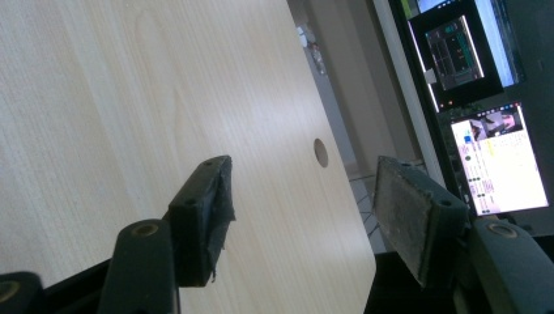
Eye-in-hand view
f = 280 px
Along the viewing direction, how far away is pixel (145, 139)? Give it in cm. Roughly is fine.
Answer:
21
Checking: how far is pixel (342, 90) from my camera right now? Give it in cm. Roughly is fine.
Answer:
169
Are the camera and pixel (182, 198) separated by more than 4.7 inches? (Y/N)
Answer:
N
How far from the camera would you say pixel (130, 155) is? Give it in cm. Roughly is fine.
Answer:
19
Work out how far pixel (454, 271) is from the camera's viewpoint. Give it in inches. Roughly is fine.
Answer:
3
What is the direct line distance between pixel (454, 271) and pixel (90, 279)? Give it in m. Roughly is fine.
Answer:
0.09
